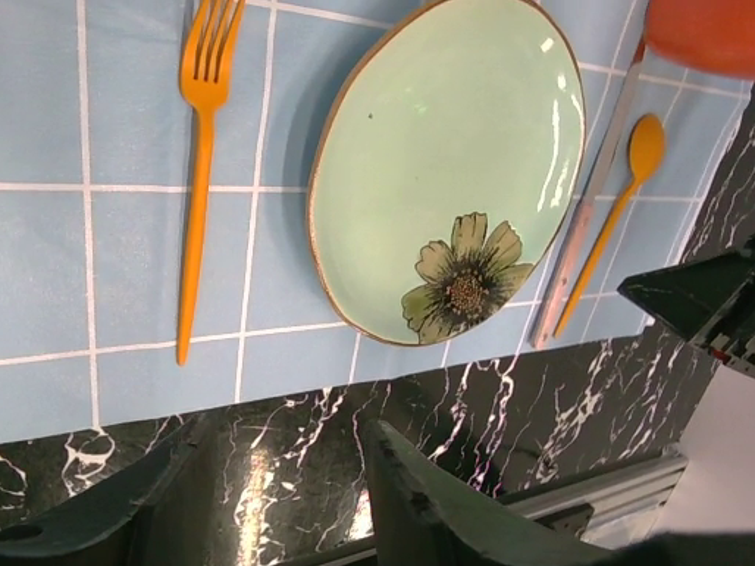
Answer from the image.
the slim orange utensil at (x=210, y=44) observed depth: 24.6 cm
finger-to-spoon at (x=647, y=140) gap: 40.9 cm
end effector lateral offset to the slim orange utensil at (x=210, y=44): 3.7 cm left
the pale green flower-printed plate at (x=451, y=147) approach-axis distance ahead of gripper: 22.2 cm
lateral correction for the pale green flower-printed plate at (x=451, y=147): right
